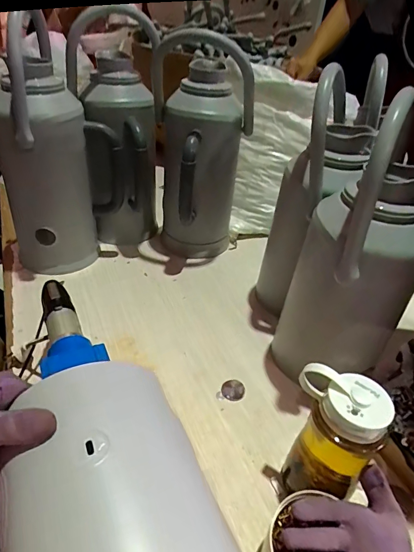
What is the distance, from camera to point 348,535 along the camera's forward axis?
384 mm

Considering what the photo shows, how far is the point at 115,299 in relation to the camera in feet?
2.45

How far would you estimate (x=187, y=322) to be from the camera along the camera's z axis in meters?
0.72

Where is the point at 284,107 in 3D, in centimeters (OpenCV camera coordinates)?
(17.7, -38.5, 86.4)

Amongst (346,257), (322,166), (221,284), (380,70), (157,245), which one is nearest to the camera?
(346,257)

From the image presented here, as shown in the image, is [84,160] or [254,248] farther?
[254,248]

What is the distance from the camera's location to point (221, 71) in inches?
26.62

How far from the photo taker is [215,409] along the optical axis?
0.58 m

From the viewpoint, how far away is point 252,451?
20.66 inches

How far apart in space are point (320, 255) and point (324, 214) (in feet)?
0.18

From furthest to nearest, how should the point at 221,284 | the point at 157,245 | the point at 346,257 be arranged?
the point at 157,245 > the point at 221,284 > the point at 346,257

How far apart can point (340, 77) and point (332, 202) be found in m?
0.23

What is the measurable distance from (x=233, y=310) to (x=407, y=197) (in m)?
0.40

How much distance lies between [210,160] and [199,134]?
0.169 ft

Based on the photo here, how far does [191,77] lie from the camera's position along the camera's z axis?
676 millimetres

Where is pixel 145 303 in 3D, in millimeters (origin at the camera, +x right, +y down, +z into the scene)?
(-123, 55, 752)

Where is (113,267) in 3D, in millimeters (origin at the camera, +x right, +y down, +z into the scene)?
(-204, -18, 823)

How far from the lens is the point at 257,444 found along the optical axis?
0.53m

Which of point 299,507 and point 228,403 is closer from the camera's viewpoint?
point 299,507

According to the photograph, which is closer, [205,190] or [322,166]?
[322,166]

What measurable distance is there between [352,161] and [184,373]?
1.386ft

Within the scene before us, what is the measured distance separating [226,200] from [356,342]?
42.7 centimetres

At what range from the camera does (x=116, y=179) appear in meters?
0.74
